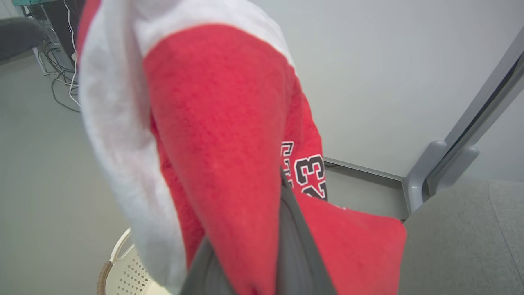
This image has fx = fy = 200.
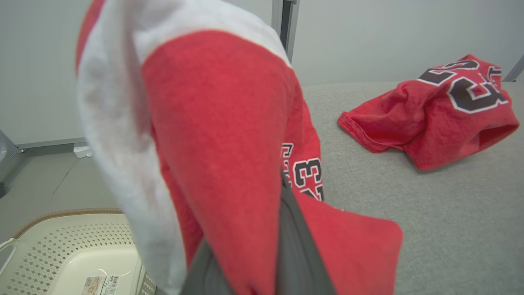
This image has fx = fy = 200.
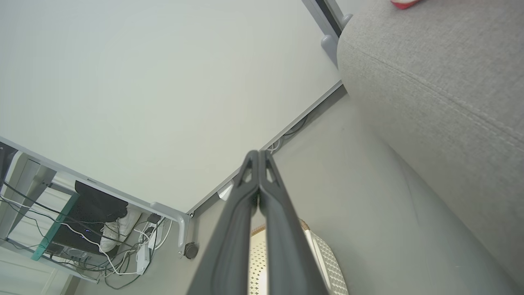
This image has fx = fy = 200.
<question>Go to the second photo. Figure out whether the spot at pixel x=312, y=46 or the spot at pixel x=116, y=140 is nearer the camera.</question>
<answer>The spot at pixel x=116, y=140</answer>
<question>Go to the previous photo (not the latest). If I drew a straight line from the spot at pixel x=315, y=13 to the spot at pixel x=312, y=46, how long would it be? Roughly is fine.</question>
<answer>~4 inches</answer>
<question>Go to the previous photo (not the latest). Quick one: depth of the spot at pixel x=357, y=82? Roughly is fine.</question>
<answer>~29 inches</answer>
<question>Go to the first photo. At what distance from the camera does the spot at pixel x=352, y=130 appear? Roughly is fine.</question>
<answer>~23 inches</answer>
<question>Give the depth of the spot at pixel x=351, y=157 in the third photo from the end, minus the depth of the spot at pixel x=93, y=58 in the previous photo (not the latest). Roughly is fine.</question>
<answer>24 inches</answer>
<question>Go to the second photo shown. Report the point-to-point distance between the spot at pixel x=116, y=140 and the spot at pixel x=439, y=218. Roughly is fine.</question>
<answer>~11 inches</answer>
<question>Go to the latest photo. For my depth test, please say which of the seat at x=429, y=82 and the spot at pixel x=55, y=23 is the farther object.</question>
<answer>The spot at pixel x=55, y=23</answer>
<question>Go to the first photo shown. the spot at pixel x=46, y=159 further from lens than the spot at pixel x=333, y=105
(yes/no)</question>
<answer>Yes</answer>
